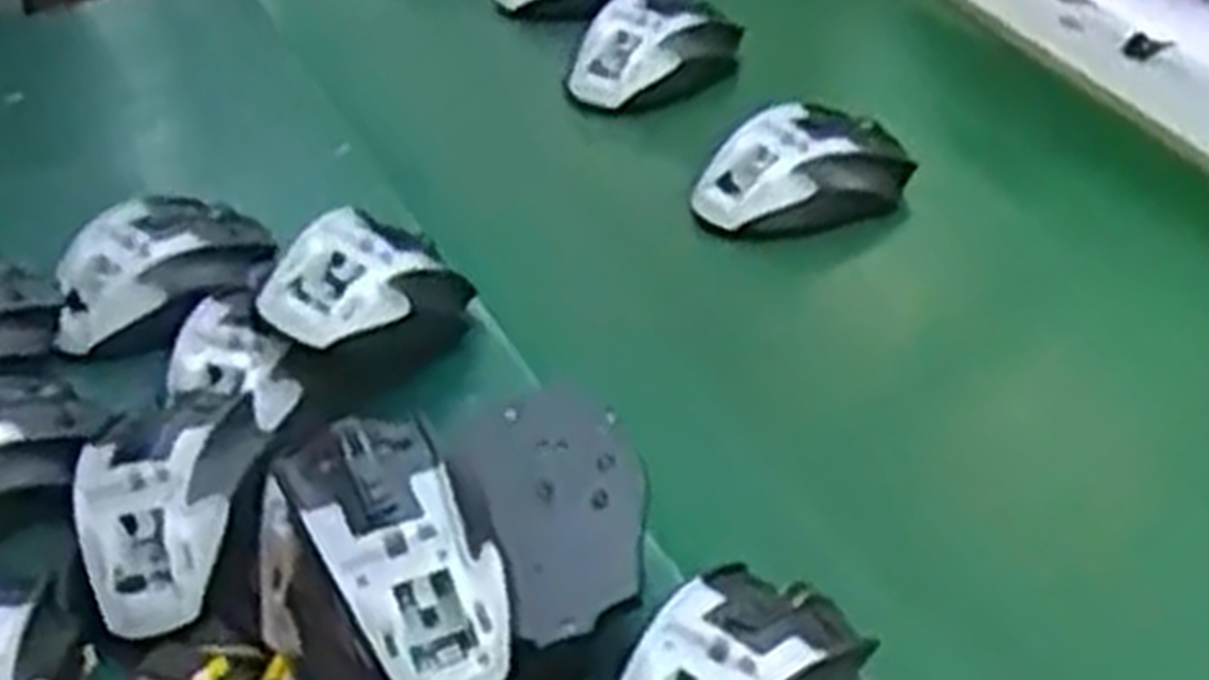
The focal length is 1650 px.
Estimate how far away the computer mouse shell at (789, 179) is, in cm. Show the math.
Opposite edges: (690, 197), (916, 164)
True size ≈ 11.7 cm
Size in pixels = √((916 − 690)² + (197 − 164)²) = 228 px
Depth = focal length × true size ÷ size in pixels = 1650 × 11.7 ÷ 228 = 84.7 cm
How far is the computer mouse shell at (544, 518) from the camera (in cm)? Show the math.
Opposite edges: (499, 401), (592, 635)
True size ≈ 9.2 cm
Size in pixels = √((592 − 499)² + (635 − 401)²) = 252 px
Depth = focal length × true size ÷ size in pixels = 1650 × 9.2 ÷ 252 = 60.2 cm
